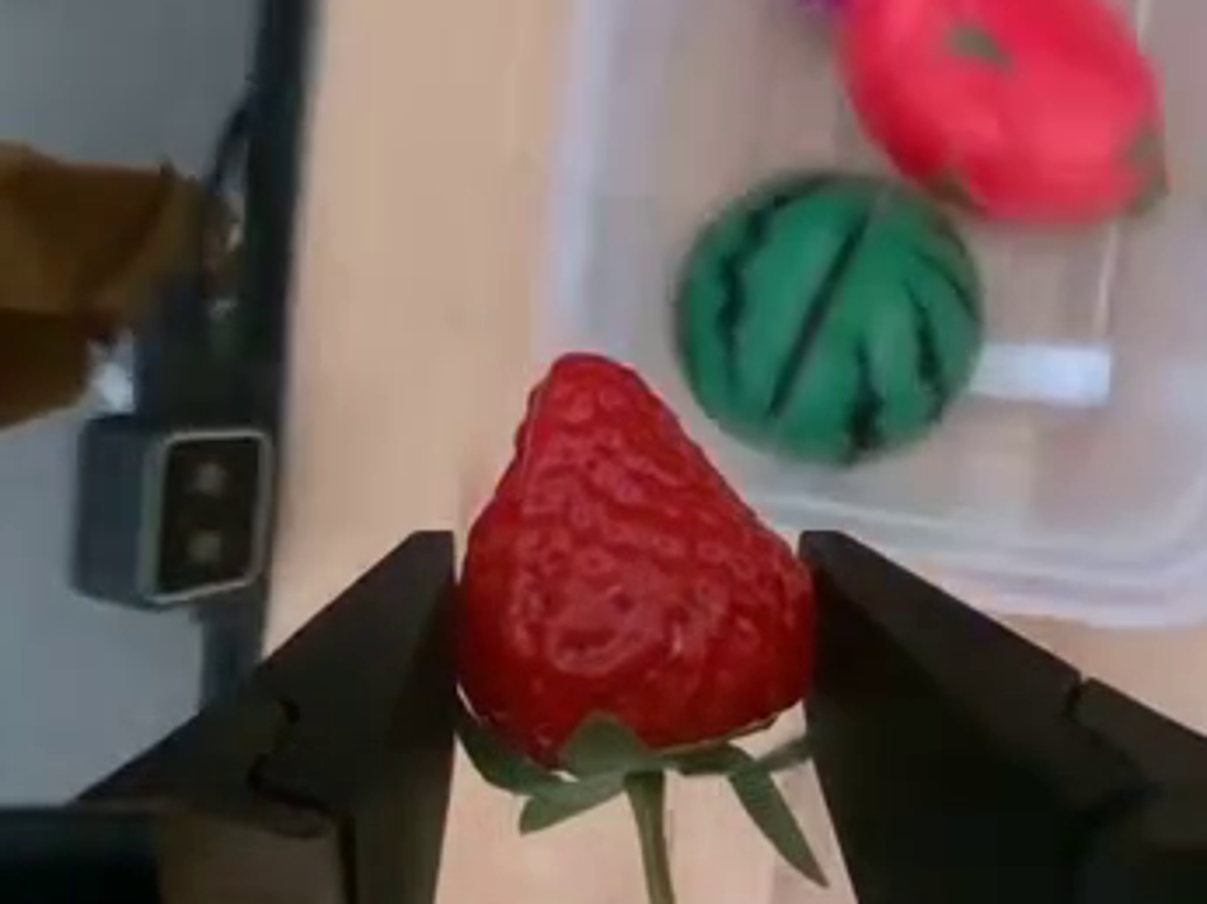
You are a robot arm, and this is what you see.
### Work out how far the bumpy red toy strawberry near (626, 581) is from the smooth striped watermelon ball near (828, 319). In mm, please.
Approx. 126 millimetres.

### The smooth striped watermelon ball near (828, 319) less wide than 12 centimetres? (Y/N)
Y.

